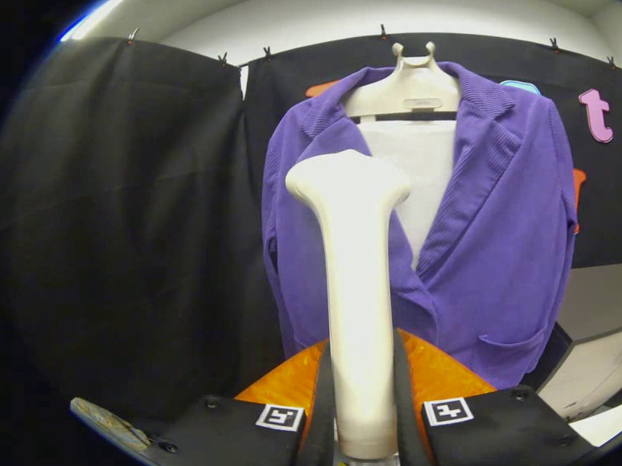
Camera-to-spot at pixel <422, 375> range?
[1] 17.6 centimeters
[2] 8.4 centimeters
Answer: 2
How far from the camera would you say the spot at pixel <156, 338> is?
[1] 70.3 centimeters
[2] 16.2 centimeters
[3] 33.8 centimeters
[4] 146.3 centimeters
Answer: 1
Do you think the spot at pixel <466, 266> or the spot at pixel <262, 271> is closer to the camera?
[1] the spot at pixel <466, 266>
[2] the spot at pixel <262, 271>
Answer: 1
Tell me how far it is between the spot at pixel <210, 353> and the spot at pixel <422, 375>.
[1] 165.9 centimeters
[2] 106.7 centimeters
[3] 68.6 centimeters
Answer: 2
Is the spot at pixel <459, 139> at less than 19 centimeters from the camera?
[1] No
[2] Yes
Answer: 1
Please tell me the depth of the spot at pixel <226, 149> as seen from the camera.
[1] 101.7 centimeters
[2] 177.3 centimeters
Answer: 1
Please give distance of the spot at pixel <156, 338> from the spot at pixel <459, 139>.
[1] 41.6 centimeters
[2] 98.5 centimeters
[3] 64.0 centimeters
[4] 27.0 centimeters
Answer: 2
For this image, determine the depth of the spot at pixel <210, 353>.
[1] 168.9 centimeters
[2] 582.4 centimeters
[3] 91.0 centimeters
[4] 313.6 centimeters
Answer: 3
